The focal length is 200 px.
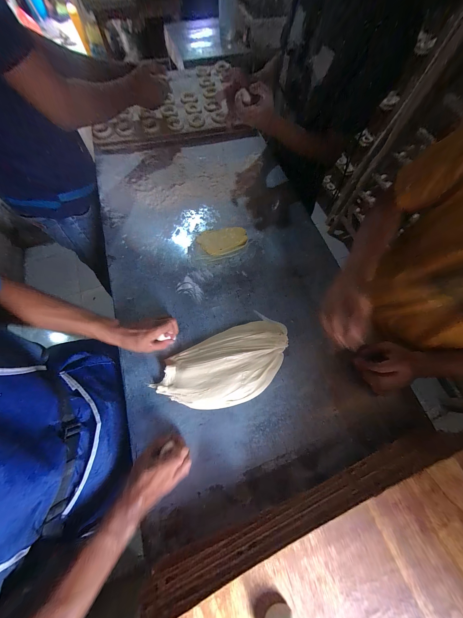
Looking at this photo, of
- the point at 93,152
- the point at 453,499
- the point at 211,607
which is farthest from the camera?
the point at 93,152

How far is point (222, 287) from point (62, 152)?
2.175 ft

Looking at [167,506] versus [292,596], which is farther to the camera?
[167,506]

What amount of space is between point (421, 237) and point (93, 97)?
99.2cm

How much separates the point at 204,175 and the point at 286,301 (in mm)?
541

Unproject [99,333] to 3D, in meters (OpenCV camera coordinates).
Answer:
(-0.276, 0.050, 0.412)

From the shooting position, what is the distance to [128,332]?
0.429m

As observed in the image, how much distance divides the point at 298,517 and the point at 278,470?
71mm

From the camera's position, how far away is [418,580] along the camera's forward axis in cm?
29.5

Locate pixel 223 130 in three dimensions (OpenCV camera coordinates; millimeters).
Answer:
(-33, -710, 782)

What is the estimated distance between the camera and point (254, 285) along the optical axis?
0.544 metres

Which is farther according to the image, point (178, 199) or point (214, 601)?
point (178, 199)

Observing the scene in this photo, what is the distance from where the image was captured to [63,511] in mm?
309

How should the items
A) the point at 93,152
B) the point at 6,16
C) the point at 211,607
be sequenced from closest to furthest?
the point at 211,607
the point at 6,16
the point at 93,152

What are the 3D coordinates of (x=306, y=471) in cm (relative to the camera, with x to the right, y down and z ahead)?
(15.0, 32.3, 40.0)

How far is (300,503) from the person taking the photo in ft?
1.193

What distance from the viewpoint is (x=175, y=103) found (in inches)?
33.08

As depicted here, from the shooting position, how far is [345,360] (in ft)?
1.526

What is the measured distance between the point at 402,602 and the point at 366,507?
0.362ft

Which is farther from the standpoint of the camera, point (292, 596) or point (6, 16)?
point (6, 16)

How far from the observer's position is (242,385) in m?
0.433

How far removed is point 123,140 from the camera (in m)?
0.788

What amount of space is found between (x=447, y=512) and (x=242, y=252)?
0.635 m
